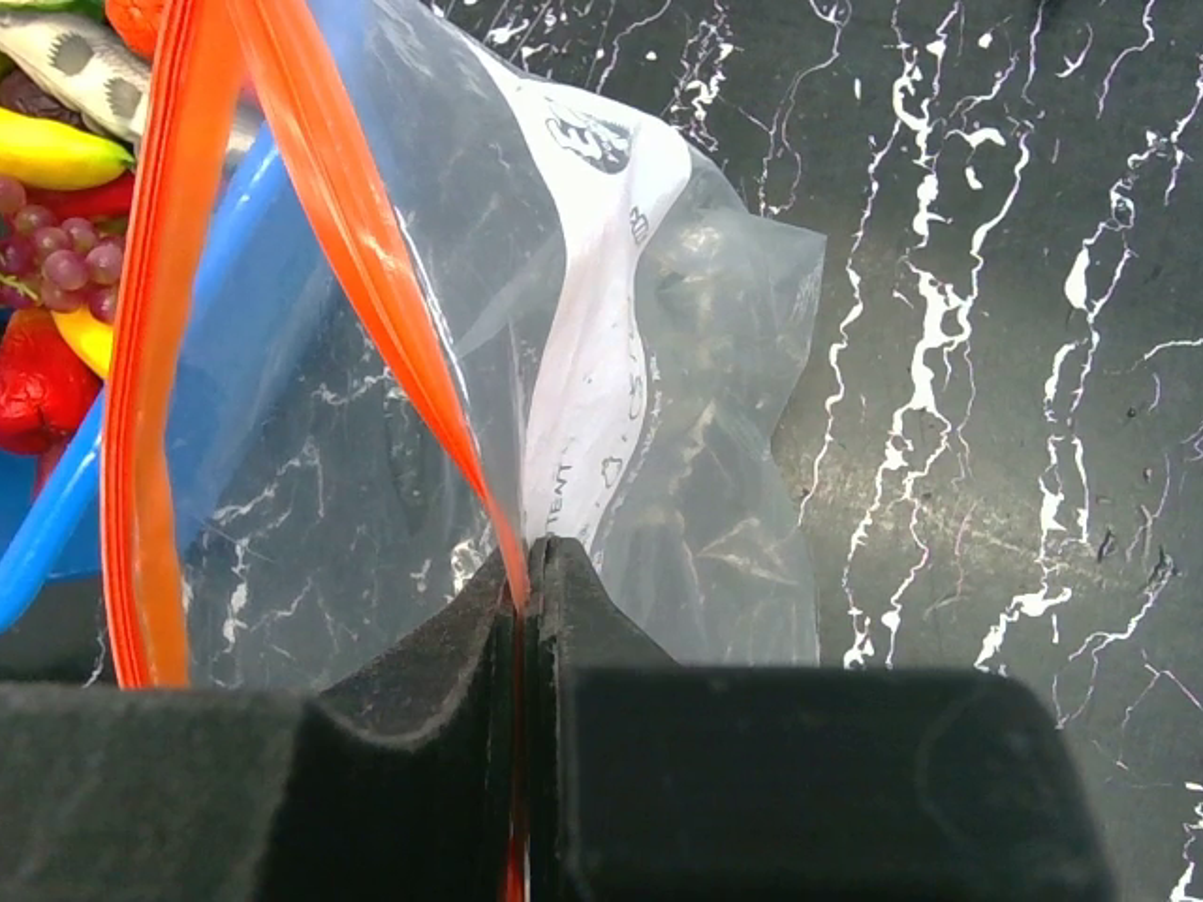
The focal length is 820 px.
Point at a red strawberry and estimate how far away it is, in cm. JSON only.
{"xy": [34, 395], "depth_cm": 40.0}
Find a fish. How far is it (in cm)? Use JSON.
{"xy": [62, 47], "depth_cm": 38.2}
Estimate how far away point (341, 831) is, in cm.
4.6
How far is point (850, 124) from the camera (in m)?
0.380
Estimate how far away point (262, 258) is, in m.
0.334
